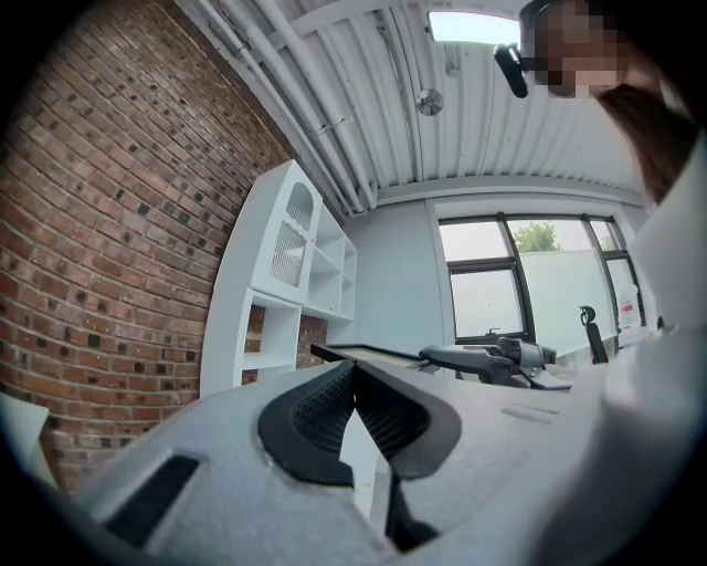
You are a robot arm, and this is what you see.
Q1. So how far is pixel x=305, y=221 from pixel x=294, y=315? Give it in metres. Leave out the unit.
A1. 0.459

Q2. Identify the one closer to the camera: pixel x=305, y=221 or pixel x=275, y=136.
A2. pixel x=305, y=221

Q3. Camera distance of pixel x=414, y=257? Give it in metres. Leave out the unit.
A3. 1.643

